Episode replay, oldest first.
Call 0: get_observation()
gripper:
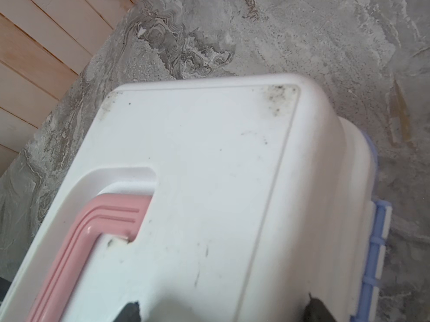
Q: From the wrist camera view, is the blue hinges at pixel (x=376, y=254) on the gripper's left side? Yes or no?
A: No
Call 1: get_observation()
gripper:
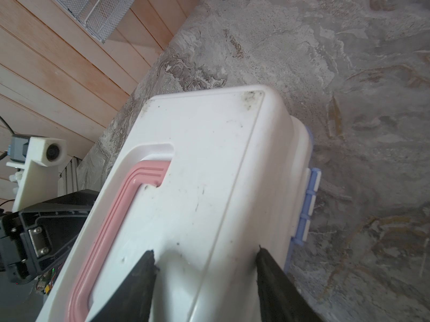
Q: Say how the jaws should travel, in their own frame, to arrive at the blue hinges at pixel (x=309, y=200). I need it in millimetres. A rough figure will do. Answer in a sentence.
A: I can touch the blue hinges at pixel (x=309, y=200) with my fingertips by moving 70 mm to the right, 13 mm up and 29 mm forward.
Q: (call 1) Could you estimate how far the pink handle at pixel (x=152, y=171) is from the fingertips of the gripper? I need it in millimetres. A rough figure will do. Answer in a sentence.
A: The Euclidean distance from the gripper fingertips to the pink handle at pixel (x=152, y=171) is 66 mm.
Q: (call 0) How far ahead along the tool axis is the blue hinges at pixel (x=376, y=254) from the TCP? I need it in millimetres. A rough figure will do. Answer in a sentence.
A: Only counting the approach direction, the blue hinges at pixel (x=376, y=254) is forward of the fingertip plane by 23 mm.
